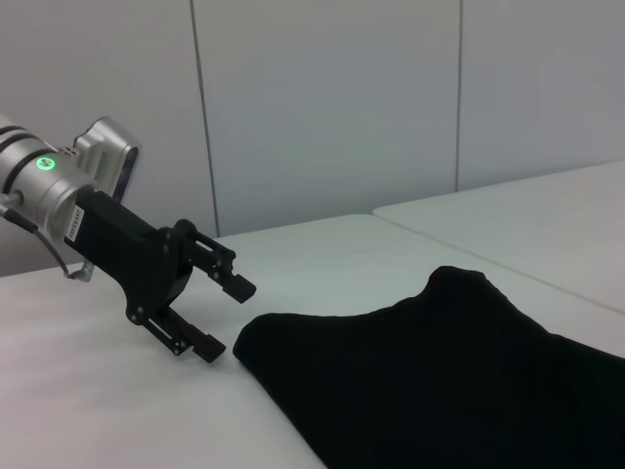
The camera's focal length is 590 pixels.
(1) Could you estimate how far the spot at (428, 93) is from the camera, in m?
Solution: ~0.925 m
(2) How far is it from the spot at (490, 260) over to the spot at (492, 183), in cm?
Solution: ~40.9 cm
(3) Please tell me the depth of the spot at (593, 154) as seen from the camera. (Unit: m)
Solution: ~1.081 m
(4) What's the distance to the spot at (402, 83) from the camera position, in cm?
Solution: ~90.3 cm
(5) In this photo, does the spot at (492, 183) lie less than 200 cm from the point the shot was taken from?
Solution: yes
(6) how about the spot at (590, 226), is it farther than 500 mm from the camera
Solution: yes
